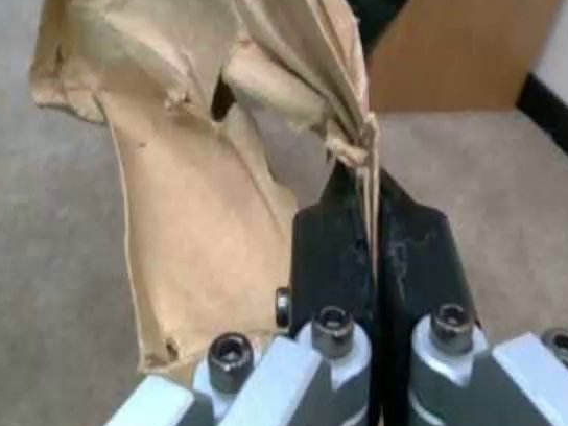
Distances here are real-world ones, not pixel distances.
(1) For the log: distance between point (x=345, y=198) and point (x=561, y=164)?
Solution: 29.4 inches
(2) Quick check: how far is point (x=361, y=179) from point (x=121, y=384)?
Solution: 11.5 inches
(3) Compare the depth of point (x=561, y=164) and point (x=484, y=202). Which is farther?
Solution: Point (x=561, y=164)
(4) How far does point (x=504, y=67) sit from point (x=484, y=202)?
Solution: 9.6 inches
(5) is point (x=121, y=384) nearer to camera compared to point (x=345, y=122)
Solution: No
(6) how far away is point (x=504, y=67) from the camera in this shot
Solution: 30.8 inches
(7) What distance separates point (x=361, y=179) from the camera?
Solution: 5.0 inches
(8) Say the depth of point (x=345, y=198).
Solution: 4.9 inches
